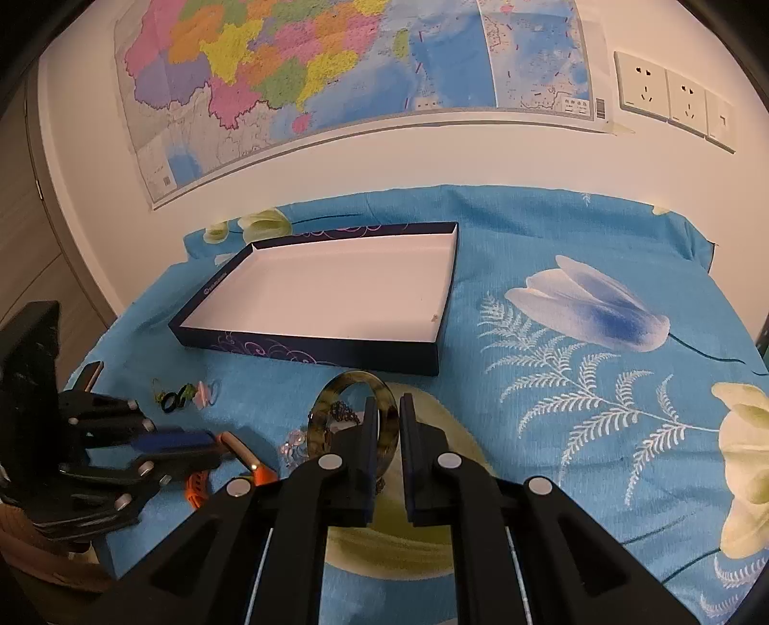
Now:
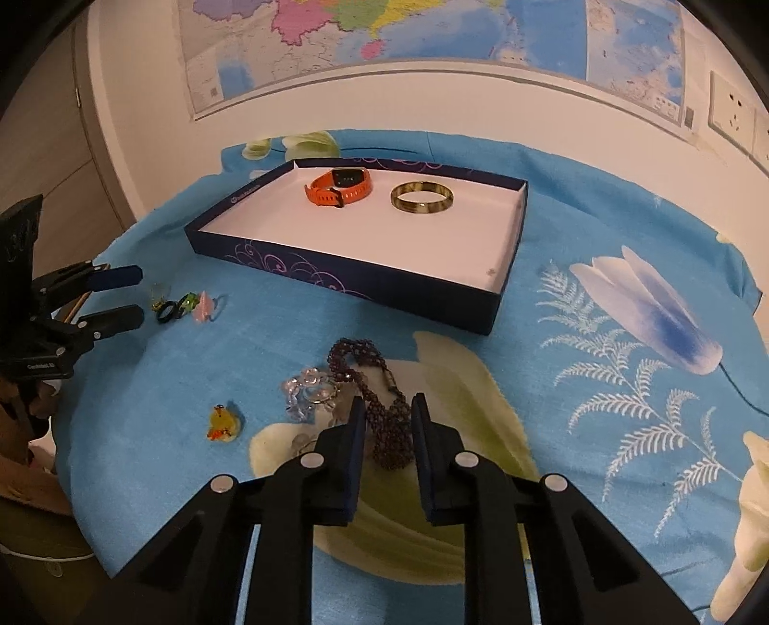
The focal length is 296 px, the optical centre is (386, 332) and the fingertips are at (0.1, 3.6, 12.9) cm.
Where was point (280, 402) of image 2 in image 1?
[280, 464]
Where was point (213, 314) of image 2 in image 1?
[211, 399]
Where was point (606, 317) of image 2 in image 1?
[544, 329]
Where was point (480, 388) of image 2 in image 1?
[437, 420]
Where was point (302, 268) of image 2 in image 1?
[277, 349]
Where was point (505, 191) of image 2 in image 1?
[440, 236]
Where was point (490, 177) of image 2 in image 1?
[424, 227]
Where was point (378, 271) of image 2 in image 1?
[340, 343]
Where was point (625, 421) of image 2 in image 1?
[573, 415]
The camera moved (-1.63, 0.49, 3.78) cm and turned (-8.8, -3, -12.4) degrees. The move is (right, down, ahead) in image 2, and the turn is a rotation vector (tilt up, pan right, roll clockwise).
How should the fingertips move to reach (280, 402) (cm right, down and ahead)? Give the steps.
Match in image 1: (280, 464)
Lens distortion: too large to triangulate
Depth by eye ≈ 14.4 cm
Right of the camera ≈ -5.5 cm
Down from the camera ≈ 3.6 cm
Offset = (right, down, depth) − fingertips = (-5.5, 3.6, 14.4) − (0.1, 3.6, 12.9) = (-5.6, 0.0, 1.5) cm
Would closing now pinch that exact spot? no
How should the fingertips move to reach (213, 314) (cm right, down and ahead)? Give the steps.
Match in image 1: (211, 399)
Lens distortion: too large to triangulate
Depth by eye ≈ 19.3 cm
Right of the camera ≈ -12.9 cm
Down from the camera ≈ -1.4 cm
Offset = (right, down, depth) − fingertips = (-12.9, -1.4, 19.3) − (0.1, 3.6, 12.9) = (-13.0, -5.0, 6.4) cm
Would closing now pinch that exact spot? no
